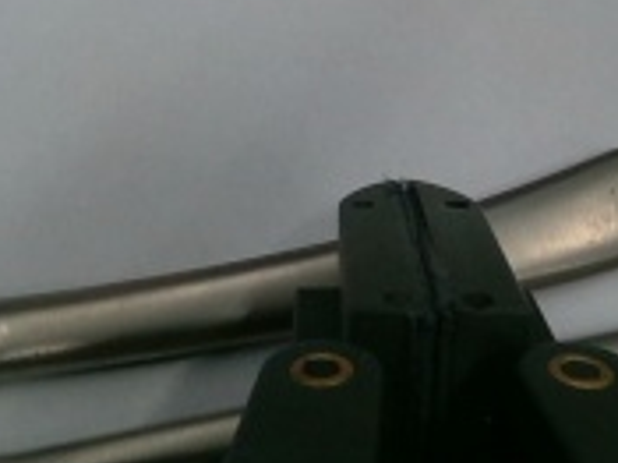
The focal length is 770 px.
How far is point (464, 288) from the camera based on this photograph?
78mm

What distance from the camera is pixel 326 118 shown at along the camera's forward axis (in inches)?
5.17

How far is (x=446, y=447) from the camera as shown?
0.077 m

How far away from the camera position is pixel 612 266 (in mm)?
122

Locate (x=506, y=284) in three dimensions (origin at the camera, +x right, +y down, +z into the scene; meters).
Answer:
(0.020, 0.005, 0.078)

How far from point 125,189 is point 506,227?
6.2cm

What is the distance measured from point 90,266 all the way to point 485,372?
0.222 feet

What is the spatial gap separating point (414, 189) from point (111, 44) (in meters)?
0.065

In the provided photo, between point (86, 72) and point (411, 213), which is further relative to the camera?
point (86, 72)

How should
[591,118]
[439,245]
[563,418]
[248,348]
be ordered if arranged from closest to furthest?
[563,418], [439,245], [248,348], [591,118]

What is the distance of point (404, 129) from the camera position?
0.430 ft

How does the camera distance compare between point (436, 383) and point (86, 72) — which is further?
point (86, 72)

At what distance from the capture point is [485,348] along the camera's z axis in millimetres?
74

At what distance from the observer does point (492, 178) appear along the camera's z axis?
0.128 meters

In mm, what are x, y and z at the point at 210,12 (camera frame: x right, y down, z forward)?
(-18, -40, 140)

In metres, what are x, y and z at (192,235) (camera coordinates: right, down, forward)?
(-0.018, 0.000, 0.122)

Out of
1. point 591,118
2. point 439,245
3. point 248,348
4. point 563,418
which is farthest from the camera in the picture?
point 591,118

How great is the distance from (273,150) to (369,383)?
2.66 inches

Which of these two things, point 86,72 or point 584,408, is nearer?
point 584,408

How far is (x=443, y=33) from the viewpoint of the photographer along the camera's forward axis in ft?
0.460

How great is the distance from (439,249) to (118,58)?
0.076m

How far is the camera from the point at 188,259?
120mm
